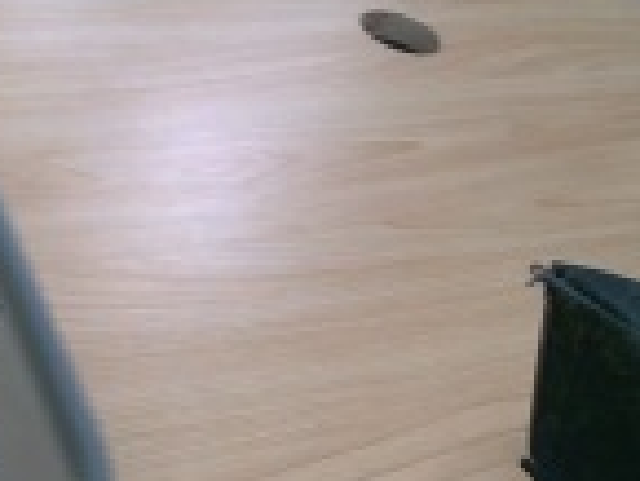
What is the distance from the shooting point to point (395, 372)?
14.09 inches

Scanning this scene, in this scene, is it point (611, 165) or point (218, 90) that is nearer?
point (218, 90)

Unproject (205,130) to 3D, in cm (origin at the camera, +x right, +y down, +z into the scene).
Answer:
(-5.4, -5.1, 44.3)

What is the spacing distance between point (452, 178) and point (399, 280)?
0.091 metres

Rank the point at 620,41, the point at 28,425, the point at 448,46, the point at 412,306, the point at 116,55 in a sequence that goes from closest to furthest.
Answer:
the point at 28,425
the point at 412,306
the point at 116,55
the point at 448,46
the point at 620,41

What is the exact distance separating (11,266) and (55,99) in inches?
9.12

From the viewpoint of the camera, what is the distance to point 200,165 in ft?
1.375

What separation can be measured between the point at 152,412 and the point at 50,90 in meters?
0.190

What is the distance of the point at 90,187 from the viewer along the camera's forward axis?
38.5 cm

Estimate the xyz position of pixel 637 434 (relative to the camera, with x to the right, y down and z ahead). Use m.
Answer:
(0.027, 0.017, 0.087)

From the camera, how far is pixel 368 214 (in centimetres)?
43.0

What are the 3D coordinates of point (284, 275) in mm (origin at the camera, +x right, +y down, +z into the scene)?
(-15, 14, 379)

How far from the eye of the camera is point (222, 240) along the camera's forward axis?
1.263 ft

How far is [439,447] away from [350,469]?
1.43 inches

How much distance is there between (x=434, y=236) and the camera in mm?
432

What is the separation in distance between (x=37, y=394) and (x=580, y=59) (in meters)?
0.509

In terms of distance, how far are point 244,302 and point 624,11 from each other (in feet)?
1.528

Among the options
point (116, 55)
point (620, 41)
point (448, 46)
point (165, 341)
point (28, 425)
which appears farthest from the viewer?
point (620, 41)

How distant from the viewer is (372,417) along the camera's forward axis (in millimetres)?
336

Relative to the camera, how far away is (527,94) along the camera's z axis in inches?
22.31

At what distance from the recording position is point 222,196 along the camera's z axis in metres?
0.407

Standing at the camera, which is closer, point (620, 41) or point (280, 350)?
point (280, 350)

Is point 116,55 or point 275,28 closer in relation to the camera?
point 116,55
